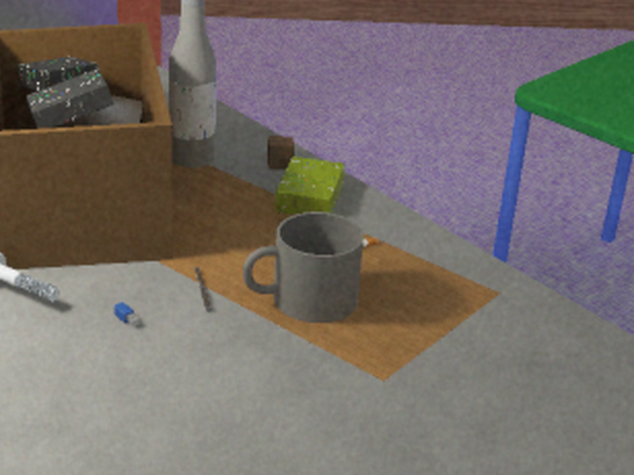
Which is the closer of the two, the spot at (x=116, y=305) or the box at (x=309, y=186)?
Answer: Closer: the spot at (x=116, y=305)
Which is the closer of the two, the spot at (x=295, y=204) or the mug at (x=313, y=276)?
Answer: Closer: the mug at (x=313, y=276)
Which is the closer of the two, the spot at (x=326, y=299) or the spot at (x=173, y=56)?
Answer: Closer: the spot at (x=326, y=299)
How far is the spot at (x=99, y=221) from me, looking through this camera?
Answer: Somewhere near 127 cm.
